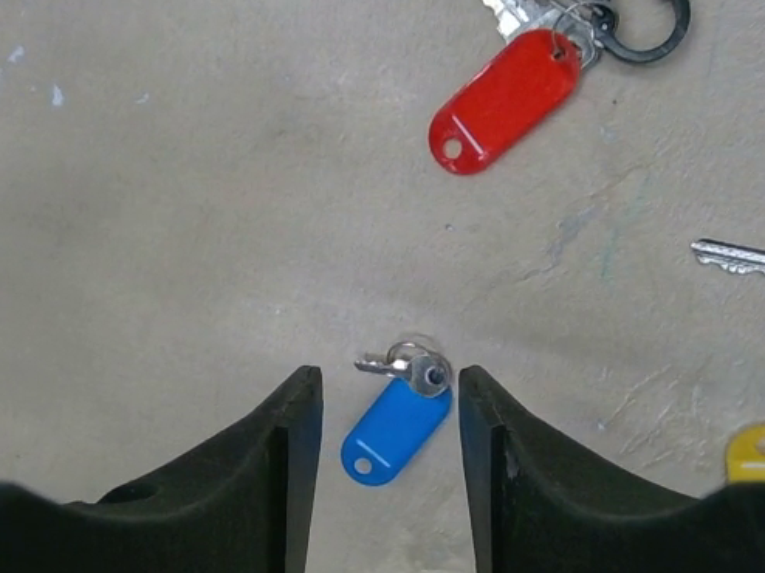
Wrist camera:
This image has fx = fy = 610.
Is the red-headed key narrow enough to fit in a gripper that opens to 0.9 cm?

no

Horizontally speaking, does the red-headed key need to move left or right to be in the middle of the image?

left

